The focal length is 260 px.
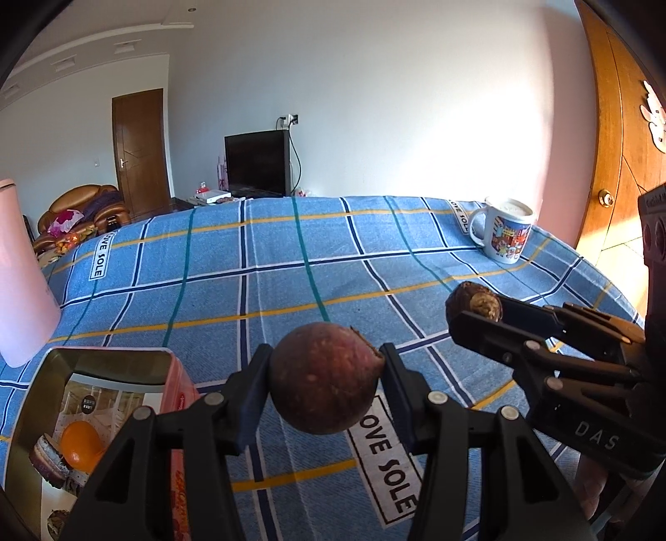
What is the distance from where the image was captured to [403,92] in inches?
36.60

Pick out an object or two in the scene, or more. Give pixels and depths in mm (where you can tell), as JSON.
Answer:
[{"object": "round reddish-brown fruit", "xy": [324, 377], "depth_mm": 89}, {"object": "pink tin box", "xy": [110, 357]}, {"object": "orange fruit", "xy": [78, 445]}, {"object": "brown-and-white fruit", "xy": [48, 457]}, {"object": "wooden door", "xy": [616, 146]}, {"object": "blue checked cloth", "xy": [291, 269], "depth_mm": 307}]

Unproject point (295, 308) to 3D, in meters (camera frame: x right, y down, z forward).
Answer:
(-0.030, 0.024, 0.251)

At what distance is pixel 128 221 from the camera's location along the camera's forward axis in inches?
91.34

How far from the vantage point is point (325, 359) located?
0.302 ft

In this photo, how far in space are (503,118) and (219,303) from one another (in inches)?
47.39

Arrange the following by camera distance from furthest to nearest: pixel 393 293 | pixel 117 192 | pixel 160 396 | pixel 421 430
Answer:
pixel 117 192
pixel 393 293
pixel 160 396
pixel 421 430

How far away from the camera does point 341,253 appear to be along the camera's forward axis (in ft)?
1.105

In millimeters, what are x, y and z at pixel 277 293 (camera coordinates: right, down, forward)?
(-53, 9, 273)

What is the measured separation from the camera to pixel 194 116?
7.444 feet

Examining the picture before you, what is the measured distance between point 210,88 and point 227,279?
2.798m

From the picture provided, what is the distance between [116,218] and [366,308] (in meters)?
3.240

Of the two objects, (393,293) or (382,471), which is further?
(393,293)

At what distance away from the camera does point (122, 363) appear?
139 millimetres

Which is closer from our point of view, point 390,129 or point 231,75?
point 390,129

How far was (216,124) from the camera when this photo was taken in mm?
2017

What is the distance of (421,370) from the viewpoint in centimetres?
18.7

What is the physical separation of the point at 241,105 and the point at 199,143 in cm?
107.8
